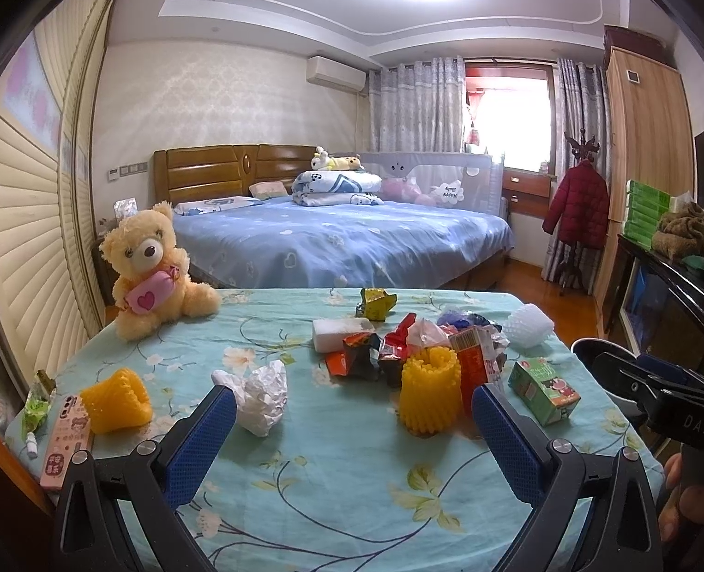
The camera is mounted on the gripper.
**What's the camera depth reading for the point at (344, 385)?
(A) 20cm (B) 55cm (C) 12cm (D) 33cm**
D

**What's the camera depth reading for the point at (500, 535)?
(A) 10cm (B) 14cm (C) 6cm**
B

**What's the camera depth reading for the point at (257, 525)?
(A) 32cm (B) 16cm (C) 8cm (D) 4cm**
B

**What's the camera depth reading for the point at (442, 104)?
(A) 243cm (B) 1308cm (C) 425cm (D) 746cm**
A

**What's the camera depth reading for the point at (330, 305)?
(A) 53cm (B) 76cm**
A

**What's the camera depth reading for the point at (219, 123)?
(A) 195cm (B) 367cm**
A

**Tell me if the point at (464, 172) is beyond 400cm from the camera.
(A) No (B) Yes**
A

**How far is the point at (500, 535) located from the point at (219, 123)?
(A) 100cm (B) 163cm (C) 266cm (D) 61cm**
C

